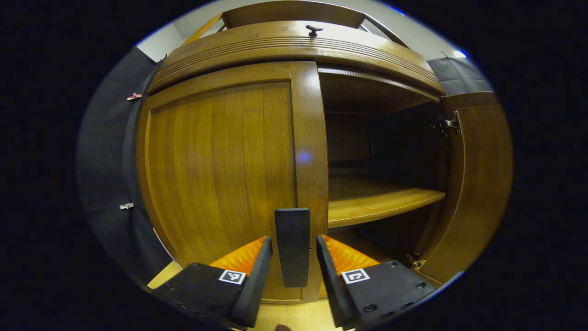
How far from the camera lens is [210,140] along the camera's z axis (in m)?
0.139

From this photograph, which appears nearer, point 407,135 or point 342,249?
point 342,249

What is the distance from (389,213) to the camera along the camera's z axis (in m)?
0.180

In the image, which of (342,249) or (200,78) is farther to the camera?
(200,78)

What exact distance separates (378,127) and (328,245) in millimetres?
483

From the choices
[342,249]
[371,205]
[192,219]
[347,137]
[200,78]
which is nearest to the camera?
[342,249]

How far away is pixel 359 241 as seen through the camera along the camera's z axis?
0.442m

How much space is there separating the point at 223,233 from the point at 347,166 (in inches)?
18.64

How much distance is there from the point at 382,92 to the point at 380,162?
0.306m

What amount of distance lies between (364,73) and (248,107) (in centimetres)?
17.0

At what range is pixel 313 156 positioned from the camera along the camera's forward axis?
0.467ft

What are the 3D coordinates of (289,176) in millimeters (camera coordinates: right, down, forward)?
(-3, 9, 147)

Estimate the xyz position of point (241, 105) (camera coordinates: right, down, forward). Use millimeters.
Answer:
(-54, -76, 135)

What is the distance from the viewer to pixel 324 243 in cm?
11.1

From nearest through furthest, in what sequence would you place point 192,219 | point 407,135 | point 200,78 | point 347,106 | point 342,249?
point 342,249 → point 200,78 → point 192,219 → point 407,135 → point 347,106

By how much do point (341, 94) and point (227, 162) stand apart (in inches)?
10.84

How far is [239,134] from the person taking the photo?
0.458 ft

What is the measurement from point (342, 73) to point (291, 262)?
10.33 inches

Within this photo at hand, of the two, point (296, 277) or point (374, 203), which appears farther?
point (374, 203)

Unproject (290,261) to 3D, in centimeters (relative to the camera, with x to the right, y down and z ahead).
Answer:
(-0.3, 10.6, 12.1)

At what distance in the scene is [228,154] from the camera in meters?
0.143

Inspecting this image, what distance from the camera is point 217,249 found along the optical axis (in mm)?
160

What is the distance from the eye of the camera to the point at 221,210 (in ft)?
0.495
